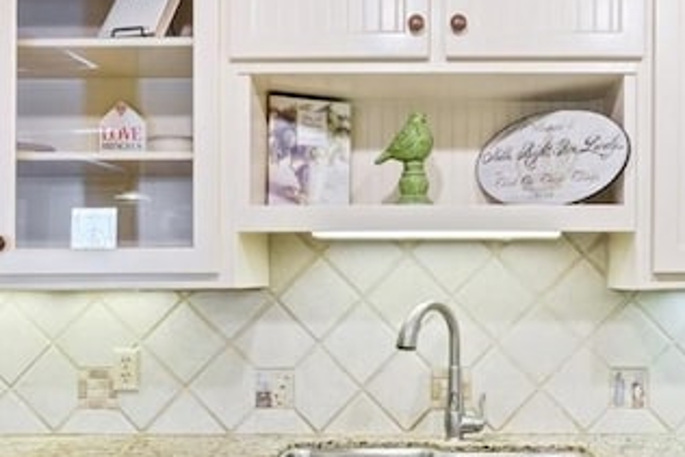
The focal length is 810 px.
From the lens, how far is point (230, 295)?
7.01ft

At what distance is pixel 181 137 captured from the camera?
1.88 meters

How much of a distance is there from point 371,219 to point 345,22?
0.43 m

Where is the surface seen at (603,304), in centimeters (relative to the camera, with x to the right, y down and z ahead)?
(67, 19, 201)

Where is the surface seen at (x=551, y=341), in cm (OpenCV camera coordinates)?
(54, 29, 203)

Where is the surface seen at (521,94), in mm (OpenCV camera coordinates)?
(435, -325, 1957)

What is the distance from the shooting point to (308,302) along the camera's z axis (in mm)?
2109

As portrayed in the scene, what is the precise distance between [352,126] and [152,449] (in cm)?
92

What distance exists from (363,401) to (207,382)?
41cm

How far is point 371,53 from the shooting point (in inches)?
71.0

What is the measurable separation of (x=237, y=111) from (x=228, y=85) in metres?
0.06

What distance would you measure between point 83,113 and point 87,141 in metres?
0.07

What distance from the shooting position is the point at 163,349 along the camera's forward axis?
84.3 inches

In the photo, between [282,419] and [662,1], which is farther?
[282,419]

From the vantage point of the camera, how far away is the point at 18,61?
1.91 m

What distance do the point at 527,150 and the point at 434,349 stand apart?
563mm

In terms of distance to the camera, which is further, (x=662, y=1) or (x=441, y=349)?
(x=441, y=349)

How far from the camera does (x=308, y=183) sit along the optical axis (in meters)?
1.99

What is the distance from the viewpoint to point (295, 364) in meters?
2.10

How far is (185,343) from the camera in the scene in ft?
7.01
